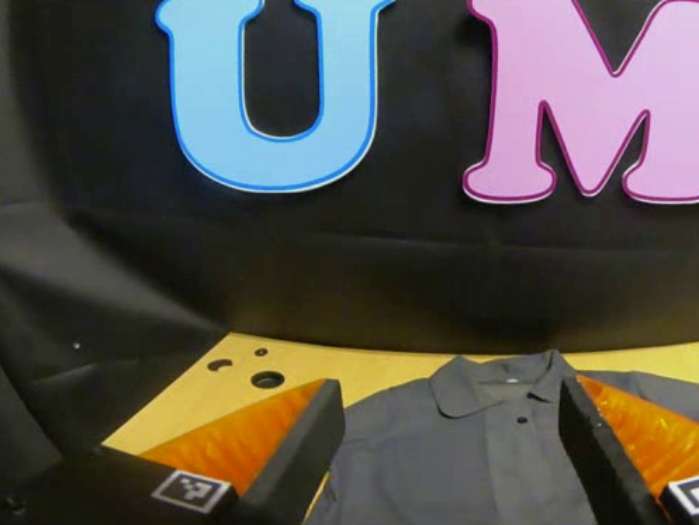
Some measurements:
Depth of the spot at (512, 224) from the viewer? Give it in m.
Roughly 0.542 meters.
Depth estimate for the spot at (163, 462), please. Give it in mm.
Approximately 105 millimeters.
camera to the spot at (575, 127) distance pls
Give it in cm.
Its depth is about 44.9 centimeters.
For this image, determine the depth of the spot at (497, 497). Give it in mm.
It's 409 millimeters away.
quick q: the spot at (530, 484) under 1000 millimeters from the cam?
yes
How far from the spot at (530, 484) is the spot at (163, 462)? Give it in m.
About 0.442 meters apart.
